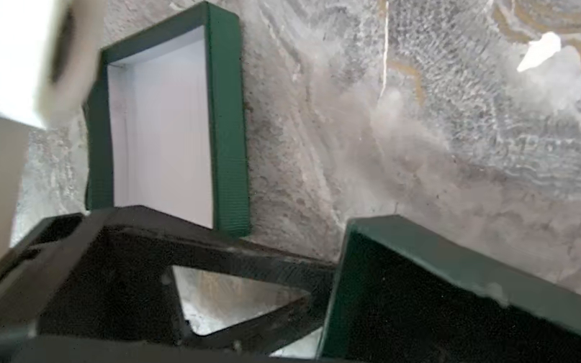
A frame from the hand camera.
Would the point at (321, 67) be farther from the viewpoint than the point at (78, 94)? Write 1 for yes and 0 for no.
1
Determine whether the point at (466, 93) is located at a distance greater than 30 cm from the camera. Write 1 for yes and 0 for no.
0
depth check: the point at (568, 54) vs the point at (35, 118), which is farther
The point at (568, 54)
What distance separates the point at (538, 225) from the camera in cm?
13.1 cm
